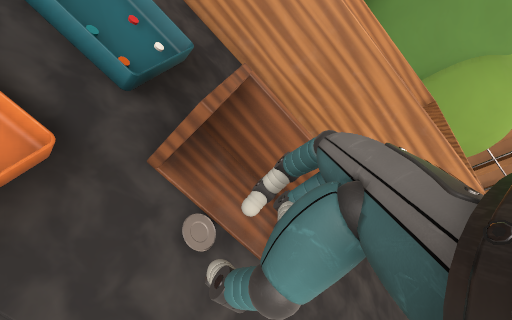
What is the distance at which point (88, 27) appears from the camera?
333 mm

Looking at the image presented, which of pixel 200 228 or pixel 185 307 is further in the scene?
pixel 200 228

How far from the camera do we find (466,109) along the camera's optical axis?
1178 mm

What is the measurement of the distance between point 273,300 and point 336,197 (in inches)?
1.48

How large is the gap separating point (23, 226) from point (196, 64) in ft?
1.13

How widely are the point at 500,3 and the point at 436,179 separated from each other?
1.52 m

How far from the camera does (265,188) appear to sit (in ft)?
0.52

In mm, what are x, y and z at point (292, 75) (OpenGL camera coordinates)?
(76, 175, -554)

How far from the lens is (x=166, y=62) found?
36.4 centimetres

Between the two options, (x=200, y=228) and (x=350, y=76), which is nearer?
(x=200, y=228)

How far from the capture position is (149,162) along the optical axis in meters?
0.31

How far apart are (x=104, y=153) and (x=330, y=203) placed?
27.4 centimetres

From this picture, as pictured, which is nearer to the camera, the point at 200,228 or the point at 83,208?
the point at 83,208

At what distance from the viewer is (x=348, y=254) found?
2.90 inches

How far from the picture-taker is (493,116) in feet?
3.89

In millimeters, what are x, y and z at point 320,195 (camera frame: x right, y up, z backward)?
(19, -10, -79)

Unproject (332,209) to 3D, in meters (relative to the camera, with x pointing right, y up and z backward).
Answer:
(0.021, -0.014, -0.074)

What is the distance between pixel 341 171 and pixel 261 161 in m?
0.31

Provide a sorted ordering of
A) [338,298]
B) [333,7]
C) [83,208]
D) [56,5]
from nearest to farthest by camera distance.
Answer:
[83,208] < [56,5] < [338,298] < [333,7]

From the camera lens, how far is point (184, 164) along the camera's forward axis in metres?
0.34

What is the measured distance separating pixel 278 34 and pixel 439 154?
1.353 ft

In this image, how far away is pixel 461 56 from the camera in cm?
114.5

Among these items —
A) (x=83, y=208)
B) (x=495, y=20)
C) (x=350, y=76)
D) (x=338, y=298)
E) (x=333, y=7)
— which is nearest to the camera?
(x=83, y=208)
